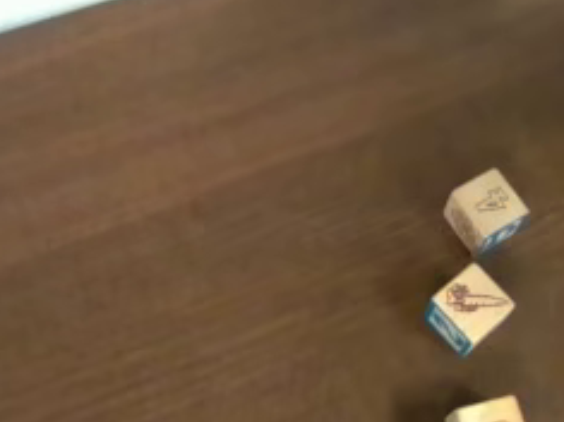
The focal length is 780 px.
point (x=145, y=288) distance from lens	41.7 centimeters.
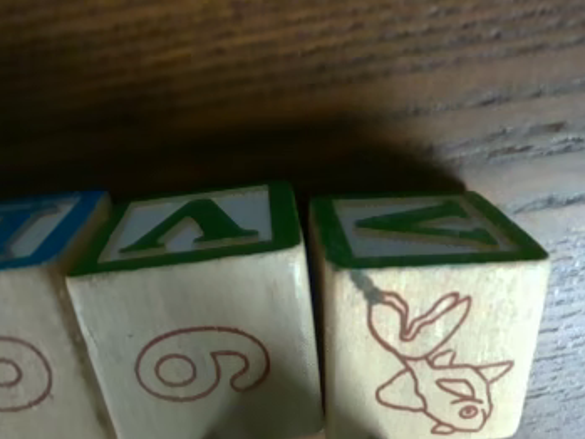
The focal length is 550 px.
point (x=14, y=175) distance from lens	9.1 centimeters.
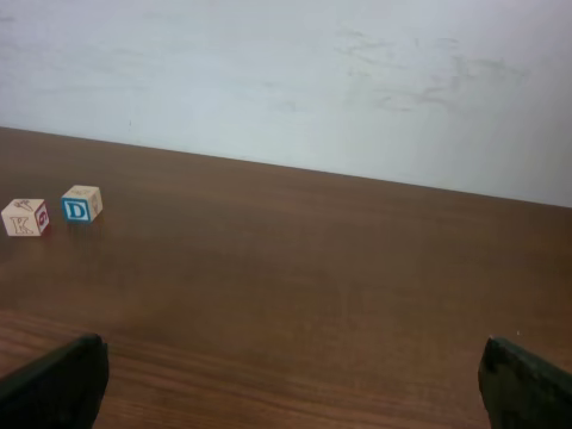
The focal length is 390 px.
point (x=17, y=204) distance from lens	40.3 centimeters.
